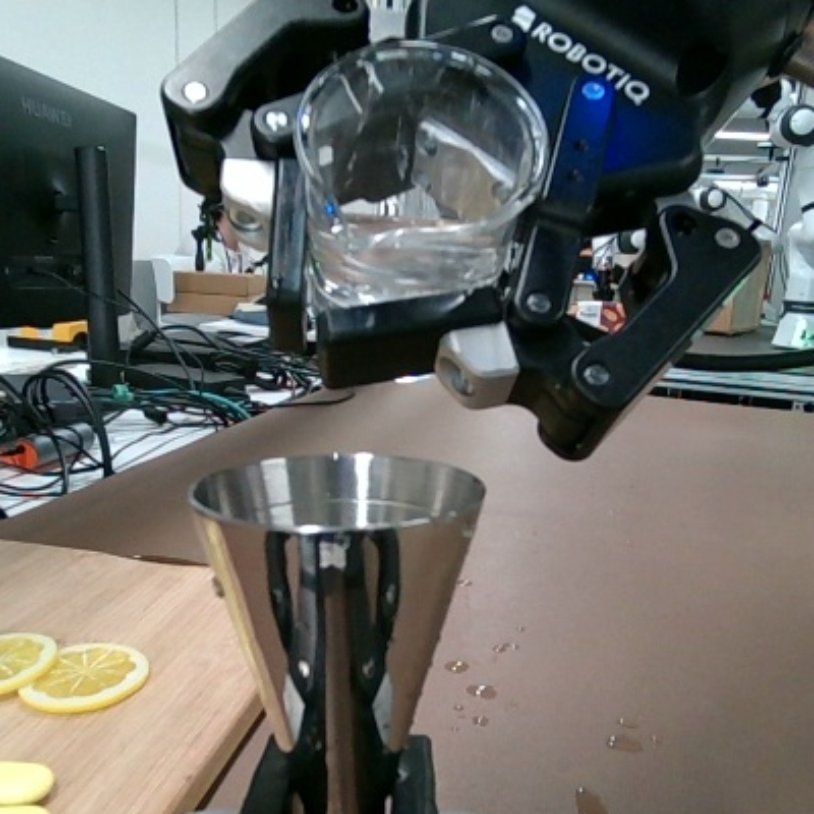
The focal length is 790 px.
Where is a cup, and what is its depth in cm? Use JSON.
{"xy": [420, 139], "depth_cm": 18.2}
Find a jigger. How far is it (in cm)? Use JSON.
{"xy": [334, 550], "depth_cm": 10.4}
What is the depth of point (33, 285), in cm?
102.9
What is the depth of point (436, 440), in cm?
98.5
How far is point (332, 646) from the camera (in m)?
0.11
